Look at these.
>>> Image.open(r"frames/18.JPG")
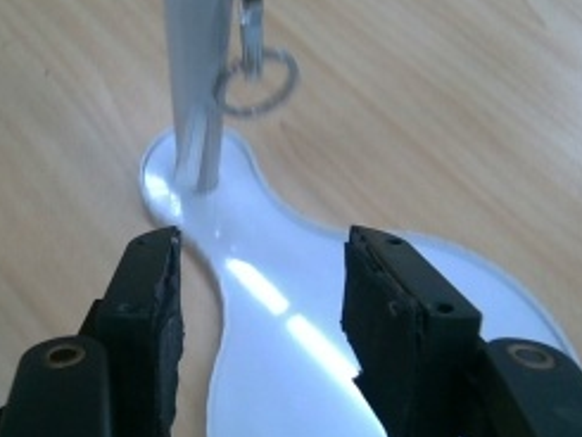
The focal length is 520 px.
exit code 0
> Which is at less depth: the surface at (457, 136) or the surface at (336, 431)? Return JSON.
{"result": "surface at (336, 431)"}
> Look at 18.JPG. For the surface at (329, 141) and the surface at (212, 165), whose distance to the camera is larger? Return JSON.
{"result": "surface at (329, 141)"}
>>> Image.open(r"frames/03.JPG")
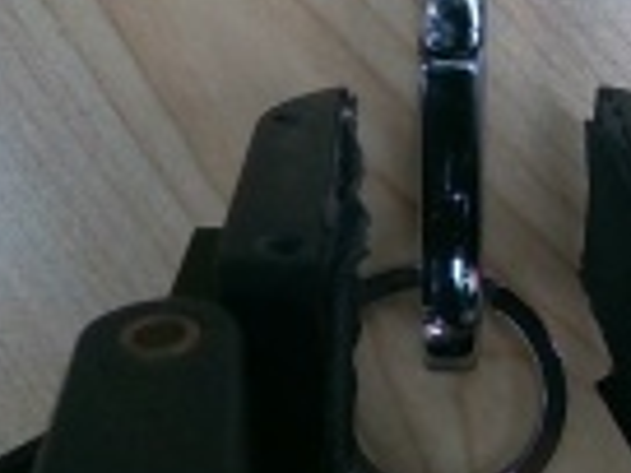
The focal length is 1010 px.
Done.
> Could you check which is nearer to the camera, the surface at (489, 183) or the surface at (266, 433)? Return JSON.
{"result": "surface at (266, 433)"}
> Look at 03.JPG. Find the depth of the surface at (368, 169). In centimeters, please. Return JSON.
{"result_cm": 11.7}
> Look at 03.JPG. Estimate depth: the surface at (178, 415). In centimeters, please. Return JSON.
{"result_cm": 6.4}
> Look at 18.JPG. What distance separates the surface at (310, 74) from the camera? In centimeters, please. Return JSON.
{"result_cm": 30.0}
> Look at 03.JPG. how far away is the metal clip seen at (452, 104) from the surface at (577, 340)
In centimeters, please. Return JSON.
{"result_cm": 3.5}
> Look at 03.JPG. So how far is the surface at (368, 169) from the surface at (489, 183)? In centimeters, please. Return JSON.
{"result_cm": 1.4}
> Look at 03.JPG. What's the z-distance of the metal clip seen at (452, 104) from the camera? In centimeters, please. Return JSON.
{"result_cm": 9.7}
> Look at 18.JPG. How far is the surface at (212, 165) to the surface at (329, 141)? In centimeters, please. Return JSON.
{"result_cm": 7.7}
